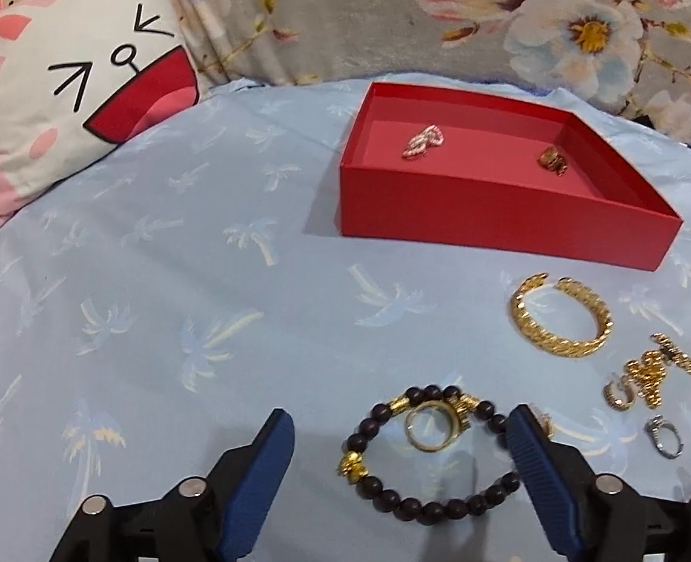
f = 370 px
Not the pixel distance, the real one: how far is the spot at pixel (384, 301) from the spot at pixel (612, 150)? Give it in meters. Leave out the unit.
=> 0.276
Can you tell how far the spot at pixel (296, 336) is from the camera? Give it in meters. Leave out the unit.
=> 0.174
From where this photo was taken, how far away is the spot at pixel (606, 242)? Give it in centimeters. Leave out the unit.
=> 20.3
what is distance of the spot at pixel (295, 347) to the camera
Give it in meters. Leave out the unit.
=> 0.169
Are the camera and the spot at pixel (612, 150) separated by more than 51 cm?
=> nope
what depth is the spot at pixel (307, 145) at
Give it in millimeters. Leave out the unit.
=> 347
